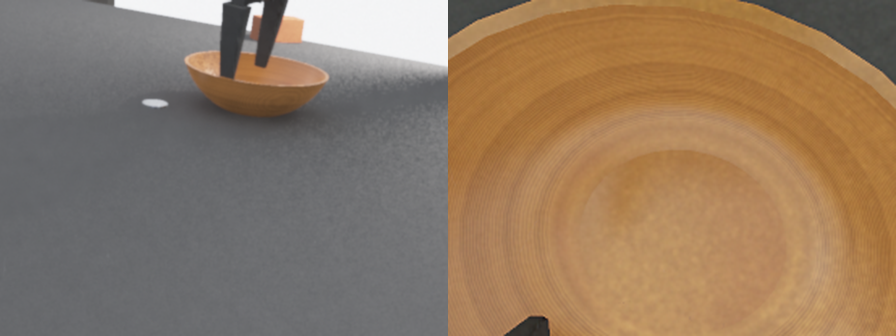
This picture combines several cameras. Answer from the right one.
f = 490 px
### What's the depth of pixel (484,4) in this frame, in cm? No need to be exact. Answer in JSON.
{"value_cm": 14}

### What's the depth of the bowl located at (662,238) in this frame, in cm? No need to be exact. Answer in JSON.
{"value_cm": 15}

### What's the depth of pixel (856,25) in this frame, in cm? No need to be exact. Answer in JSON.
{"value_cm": 12}

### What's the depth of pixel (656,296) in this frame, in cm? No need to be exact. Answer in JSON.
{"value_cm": 16}

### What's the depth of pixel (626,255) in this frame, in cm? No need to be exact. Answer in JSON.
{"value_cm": 15}

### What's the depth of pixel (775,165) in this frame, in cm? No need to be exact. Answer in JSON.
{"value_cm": 13}

